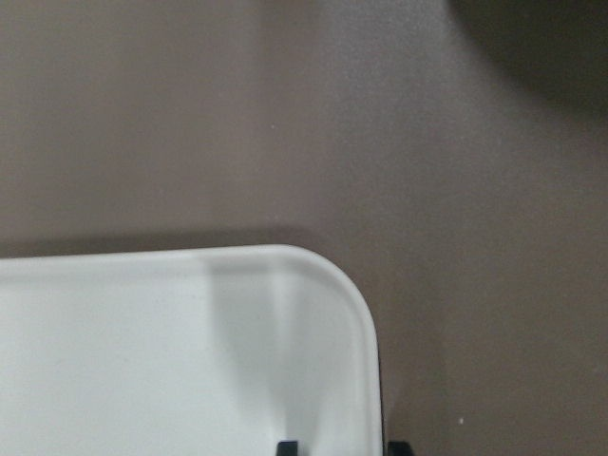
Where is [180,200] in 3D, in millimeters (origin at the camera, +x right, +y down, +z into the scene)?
(-50, -10, 178)

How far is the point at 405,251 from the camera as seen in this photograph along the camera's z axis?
0.16 m

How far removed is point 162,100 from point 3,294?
4.31 inches

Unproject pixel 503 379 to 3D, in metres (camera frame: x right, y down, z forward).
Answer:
(0.067, 0.051, 0.147)

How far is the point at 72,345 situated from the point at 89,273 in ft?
0.10

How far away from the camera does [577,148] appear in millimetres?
145

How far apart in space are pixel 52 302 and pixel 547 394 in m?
0.19

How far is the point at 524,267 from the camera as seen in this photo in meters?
0.15

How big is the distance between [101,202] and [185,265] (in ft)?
0.16

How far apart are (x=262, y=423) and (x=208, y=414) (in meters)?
0.02

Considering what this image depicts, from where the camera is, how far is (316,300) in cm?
16.2

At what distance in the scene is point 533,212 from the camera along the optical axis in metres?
0.15

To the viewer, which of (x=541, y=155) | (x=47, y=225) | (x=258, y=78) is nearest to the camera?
(x=541, y=155)

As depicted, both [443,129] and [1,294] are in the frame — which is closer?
[443,129]

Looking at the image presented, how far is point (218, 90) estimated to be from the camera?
0.578 ft

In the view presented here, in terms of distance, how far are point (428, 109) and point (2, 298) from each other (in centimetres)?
19.3

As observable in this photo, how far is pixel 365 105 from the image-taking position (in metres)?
0.16

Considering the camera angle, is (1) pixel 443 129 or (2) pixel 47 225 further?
(2) pixel 47 225

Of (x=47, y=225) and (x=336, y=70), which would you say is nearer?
(x=336, y=70)

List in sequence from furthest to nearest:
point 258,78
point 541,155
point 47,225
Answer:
point 47,225 → point 258,78 → point 541,155

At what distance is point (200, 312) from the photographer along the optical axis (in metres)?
0.17

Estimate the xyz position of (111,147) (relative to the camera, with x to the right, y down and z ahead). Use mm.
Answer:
(-82, -34, 187)

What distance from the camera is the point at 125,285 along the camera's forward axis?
0.588 ft
